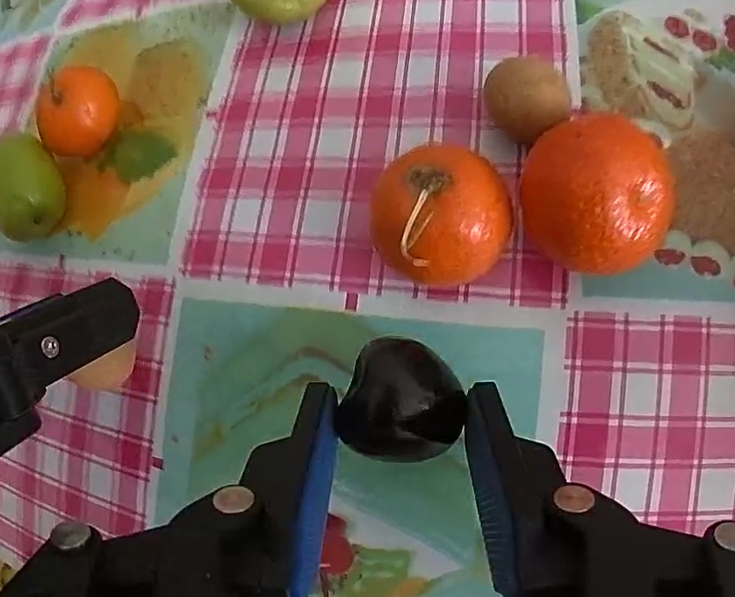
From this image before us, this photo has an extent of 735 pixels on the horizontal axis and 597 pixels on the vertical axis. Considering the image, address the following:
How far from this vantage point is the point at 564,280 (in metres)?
0.143

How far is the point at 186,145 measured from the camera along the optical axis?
18.4 centimetres

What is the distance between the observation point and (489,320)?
0.478ft

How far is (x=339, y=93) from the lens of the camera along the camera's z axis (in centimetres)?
17.2

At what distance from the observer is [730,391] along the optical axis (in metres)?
0.124

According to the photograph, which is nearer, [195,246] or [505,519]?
[505,519]

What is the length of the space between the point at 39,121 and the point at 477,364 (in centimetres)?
18.5

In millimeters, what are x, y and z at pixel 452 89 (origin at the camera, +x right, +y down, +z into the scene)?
(27, -67, 162)

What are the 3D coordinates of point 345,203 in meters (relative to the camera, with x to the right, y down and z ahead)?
(-0.007, -0.029, 0.163)

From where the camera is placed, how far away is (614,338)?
0.136 metres

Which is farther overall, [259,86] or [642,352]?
[259,86]

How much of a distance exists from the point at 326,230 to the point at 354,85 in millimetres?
52

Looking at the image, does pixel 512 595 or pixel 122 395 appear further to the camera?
pixel 122 395

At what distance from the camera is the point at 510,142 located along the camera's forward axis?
0.154 m

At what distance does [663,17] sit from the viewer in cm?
14.7

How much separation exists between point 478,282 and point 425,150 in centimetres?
4.1

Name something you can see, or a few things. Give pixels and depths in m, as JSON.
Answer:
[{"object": "glossy dark cherry", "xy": [399, 400], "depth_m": 0.113}]

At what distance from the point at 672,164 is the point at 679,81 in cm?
3.2
